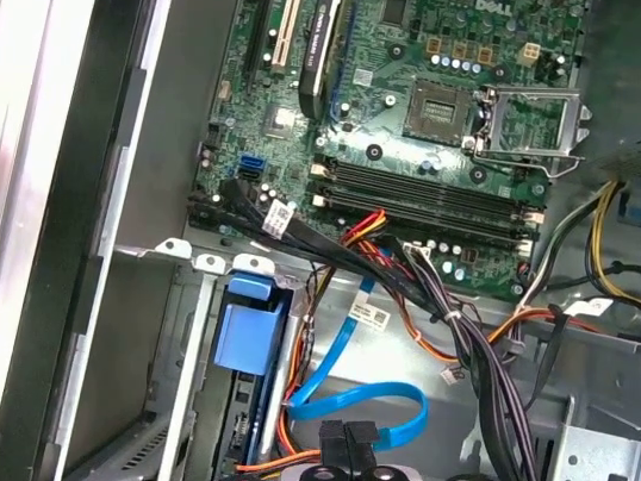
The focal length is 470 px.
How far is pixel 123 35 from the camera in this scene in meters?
0.18

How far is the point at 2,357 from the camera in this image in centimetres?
35.6

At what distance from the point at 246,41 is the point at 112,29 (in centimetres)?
17.6

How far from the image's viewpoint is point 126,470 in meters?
0.23

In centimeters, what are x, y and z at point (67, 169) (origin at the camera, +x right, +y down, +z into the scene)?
(-9.8, -2.7, 18.2)

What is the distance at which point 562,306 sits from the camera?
1.119ft

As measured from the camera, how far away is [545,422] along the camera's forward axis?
0.33 metres

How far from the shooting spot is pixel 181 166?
0.981 feet

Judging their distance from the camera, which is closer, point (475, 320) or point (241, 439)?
point (241, 439)

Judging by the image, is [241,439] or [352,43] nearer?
[241,439]

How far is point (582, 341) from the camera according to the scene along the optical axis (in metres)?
0.24

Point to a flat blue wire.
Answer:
(385, 389)

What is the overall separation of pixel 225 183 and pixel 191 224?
5.9 cm

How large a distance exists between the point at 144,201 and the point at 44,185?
17.4cm

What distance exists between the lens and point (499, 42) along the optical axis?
1.126 feet

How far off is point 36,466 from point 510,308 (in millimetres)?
296

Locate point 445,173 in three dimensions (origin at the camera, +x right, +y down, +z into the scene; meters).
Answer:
(0.088, -0.048, 0.339)

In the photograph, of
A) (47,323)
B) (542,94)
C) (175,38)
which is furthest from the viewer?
(542,94)
